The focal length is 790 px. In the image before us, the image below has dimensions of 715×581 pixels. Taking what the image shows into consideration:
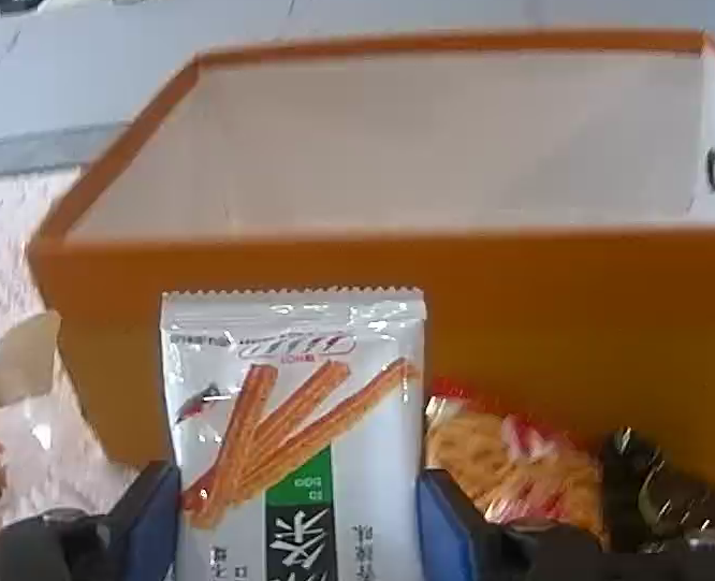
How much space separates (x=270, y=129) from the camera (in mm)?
458

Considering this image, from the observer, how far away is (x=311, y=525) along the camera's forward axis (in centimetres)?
14.0

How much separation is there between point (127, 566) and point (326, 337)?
0.07m

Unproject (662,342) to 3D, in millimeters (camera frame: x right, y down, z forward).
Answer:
(102, 17, 255)

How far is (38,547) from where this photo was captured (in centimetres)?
8.9

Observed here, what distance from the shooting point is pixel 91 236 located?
321mm

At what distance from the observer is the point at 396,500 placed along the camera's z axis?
5.61 inches

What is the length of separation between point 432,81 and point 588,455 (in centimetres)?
24.1

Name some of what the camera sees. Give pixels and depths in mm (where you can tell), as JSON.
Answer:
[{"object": "orange box", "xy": [582, 311], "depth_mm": 253}, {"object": "grey counter", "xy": [312, 24]}]

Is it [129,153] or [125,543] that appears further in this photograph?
[129,153]

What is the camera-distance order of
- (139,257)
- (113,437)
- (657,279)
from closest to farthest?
(657,279) < (139,257) < (113,437)

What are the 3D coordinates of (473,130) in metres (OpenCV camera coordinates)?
(0.065, -0.089, 0.442)

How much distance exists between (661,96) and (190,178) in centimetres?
26.4

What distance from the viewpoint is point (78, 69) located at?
173.8cm

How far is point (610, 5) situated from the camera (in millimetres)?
1568

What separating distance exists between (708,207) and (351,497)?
0.35m

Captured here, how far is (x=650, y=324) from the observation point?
25.2cm

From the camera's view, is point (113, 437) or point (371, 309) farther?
point (113, 437)
